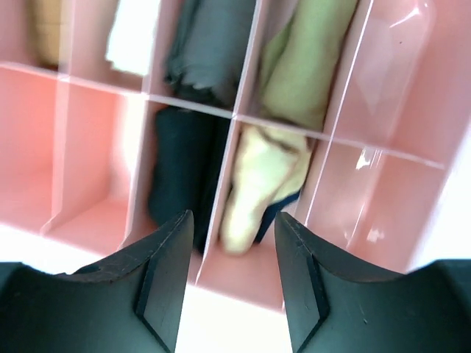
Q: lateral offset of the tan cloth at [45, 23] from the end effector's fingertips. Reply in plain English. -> With respect to the gripper tips, the lateral displacement of the tan cloth at [45, 23] is 0.134 m to the left.
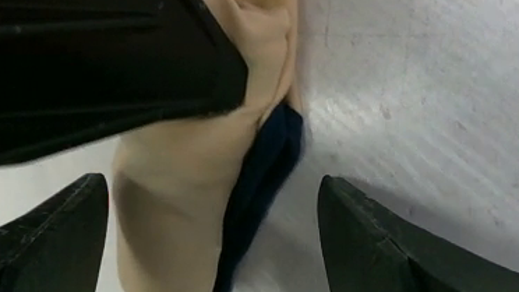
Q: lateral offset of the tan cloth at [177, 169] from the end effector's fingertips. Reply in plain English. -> With respect to the gripper tips, the lateral displacement of the tan cloth at [177, 169] is 0.007 m to the left.
